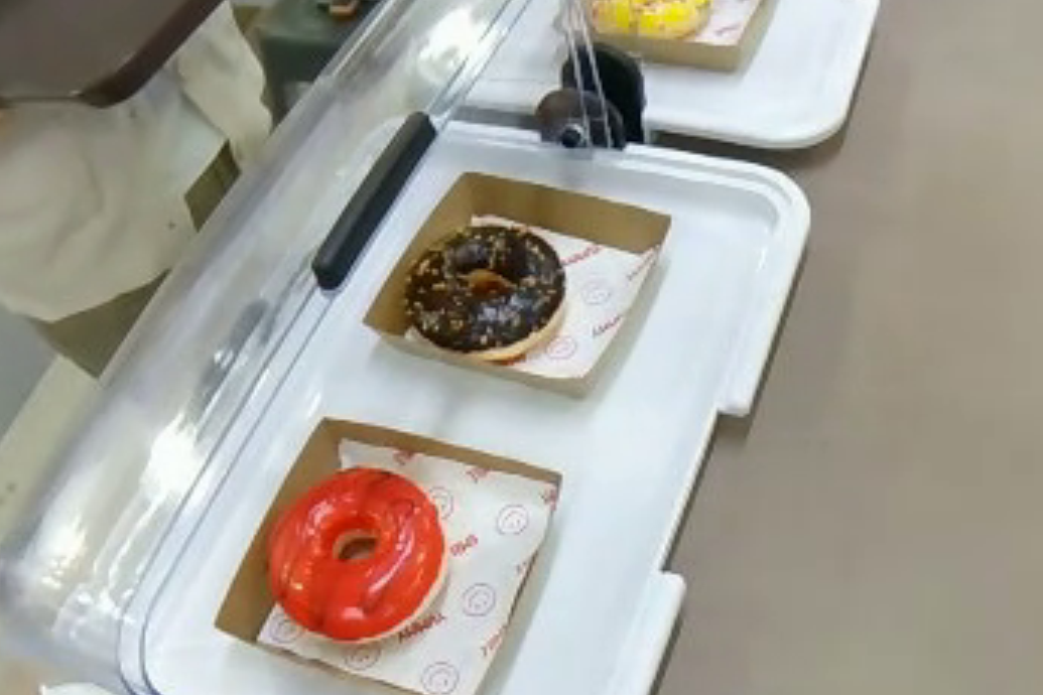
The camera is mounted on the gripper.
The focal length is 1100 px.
Which way, left or right, should you tell someone standing in front of the camera and facing it to turn so the red donut at (358,551) is straight ahead? right
Looking from the bottom of the picture upward, is the red donut at (358,551) seen later than the chocolate donut at (485,288)? no
